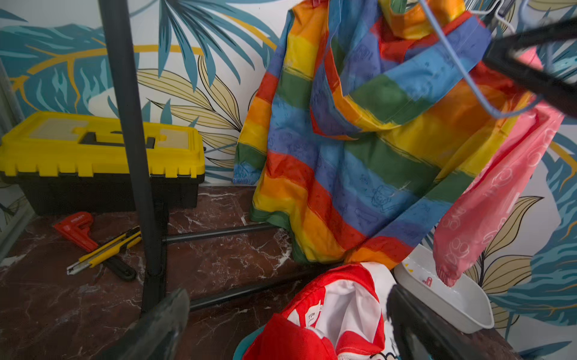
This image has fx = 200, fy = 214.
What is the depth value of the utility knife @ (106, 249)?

412 mm

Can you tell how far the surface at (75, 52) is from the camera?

439 mm

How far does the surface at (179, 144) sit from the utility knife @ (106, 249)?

258 mm

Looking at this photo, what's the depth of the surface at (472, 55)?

249 mm

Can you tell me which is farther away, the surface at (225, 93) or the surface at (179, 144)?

the surface at (225, 93)

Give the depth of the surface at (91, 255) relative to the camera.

390 mm

